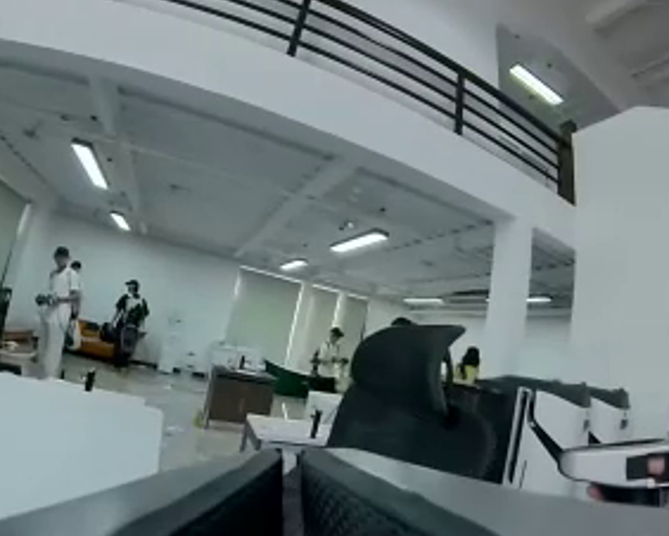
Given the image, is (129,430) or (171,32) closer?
(129,430)

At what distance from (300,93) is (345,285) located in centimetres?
342.8

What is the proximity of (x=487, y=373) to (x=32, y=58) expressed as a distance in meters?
3.823

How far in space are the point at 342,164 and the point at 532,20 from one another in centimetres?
324.1

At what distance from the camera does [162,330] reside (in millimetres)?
5219

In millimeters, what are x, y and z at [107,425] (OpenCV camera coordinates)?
(-570, 407, 755)

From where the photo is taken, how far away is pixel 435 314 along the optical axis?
5.411 metres

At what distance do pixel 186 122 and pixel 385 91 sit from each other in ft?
5.317

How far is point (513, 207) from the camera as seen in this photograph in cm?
282.8

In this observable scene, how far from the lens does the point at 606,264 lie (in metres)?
2.920

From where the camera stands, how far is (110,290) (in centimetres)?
489.3

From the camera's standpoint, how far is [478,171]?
2.665 metres

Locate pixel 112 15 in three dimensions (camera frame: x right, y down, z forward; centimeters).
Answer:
(-124.8, -151.1, 160.8)

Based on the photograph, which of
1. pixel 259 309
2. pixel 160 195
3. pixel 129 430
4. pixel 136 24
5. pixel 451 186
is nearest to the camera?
pixel 129 430

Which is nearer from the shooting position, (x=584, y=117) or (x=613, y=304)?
(x=613, y=304)

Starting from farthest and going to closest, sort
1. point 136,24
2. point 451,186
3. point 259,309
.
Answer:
point 259,309 → point 451,186 → point 136,24

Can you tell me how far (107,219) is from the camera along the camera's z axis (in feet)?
16.257

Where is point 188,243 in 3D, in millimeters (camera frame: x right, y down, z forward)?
(-2356, -418, 5486)

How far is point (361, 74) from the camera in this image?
262.7 centimetres

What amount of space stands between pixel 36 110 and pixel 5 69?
65.9 cm

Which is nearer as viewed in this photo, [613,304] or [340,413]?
[340,413]

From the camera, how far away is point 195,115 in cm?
253.3

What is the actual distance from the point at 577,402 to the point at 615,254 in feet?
5.731
